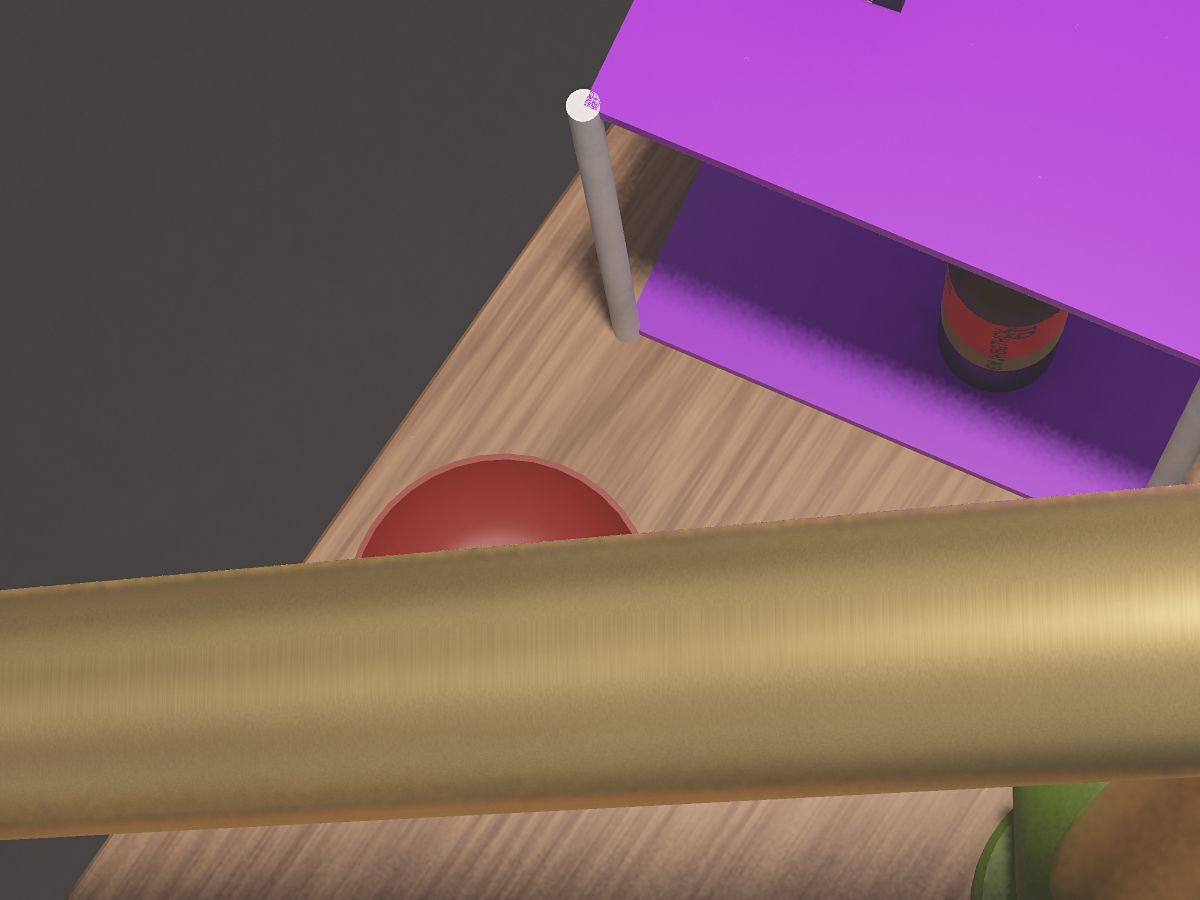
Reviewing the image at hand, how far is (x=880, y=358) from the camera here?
1.486 metres

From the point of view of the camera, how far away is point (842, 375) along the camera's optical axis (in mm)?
1485

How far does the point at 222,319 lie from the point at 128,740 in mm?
1625

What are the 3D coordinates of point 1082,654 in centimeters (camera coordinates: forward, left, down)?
(69.3, -11.2, 4.7)

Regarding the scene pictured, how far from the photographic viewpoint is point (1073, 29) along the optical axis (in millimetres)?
1191

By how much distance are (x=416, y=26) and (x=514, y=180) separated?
15.7 centimetres

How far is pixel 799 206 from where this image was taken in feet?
4.946

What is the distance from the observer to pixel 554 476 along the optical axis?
1459 mm

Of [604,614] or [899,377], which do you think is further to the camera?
[899,377]

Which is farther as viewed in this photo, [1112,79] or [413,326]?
[413,326]

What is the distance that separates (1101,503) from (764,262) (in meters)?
0.797

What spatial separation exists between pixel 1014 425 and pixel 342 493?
97.1 centimetres

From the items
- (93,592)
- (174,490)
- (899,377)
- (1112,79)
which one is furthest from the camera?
(174,490)

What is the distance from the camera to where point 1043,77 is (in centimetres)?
118.7

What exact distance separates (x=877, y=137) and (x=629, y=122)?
99 mm

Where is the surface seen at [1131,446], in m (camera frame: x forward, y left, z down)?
(1.467, -0.261, -0.002)

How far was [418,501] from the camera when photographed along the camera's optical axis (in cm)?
146.3

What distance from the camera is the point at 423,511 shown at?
146.8 centimetres

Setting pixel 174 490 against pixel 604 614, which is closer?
pixel 604 614

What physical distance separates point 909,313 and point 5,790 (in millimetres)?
767

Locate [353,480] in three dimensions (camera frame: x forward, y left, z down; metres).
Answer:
(2.356, 0.194, 0.024)

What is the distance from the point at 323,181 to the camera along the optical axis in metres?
2.418

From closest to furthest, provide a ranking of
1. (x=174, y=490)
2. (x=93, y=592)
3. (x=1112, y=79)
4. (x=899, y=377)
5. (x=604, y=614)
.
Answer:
1. (x=604, y=614)
2. (x=93, y=592)
3. (x=1112, y=79)
4. (x=899, y=377)
5. (x=174, y=490)
